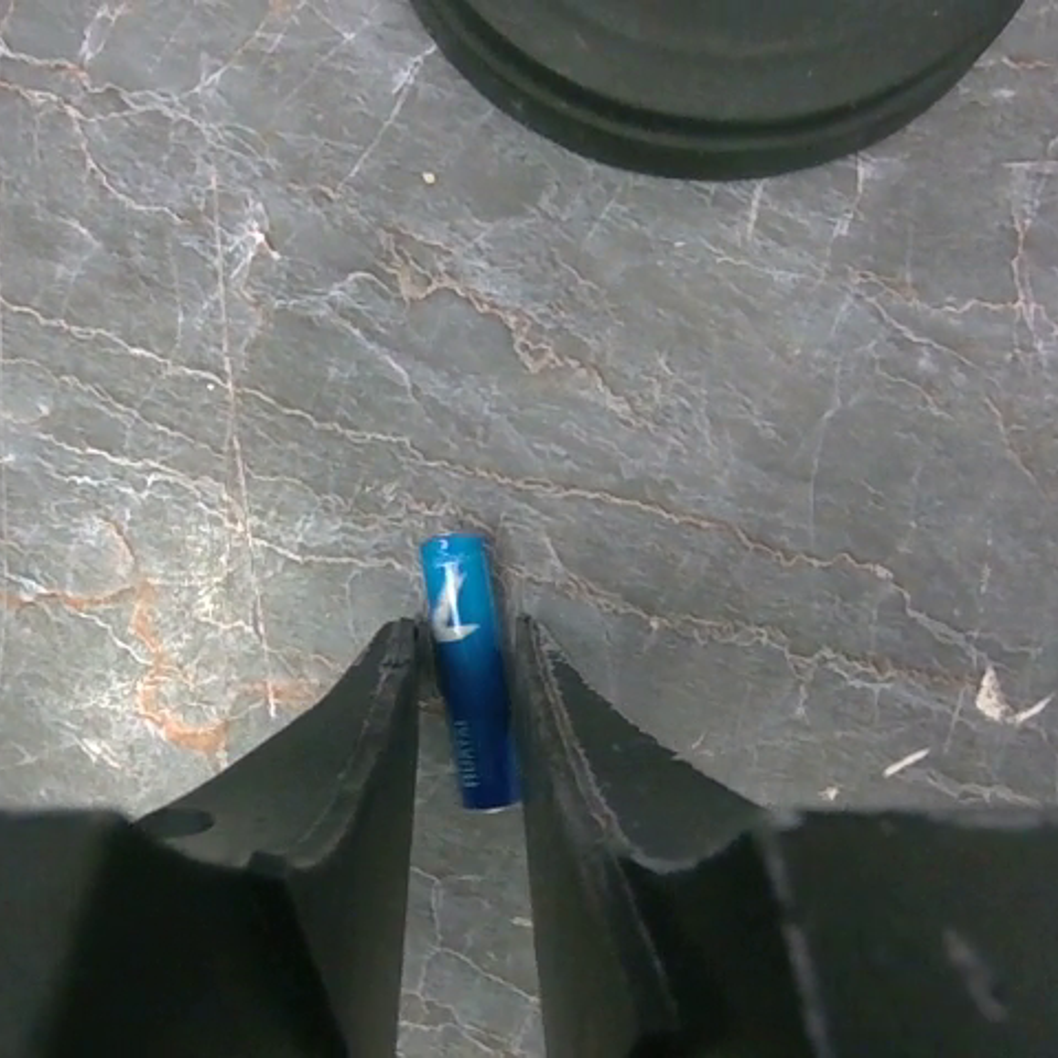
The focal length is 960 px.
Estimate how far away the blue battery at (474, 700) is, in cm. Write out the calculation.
Actual span ≈ 4.3 cm
Opposite edges: (451, 534), (490, 806)
Apparent span = √((490 - 451)² + (806 - 534)²) = 275 px
Depth = focal length · actual span / apparent span = 960 · 4.3 / 275 = 15.0 cm
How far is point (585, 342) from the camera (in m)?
0.158
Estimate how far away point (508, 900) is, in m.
0.152
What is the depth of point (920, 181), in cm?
15.9
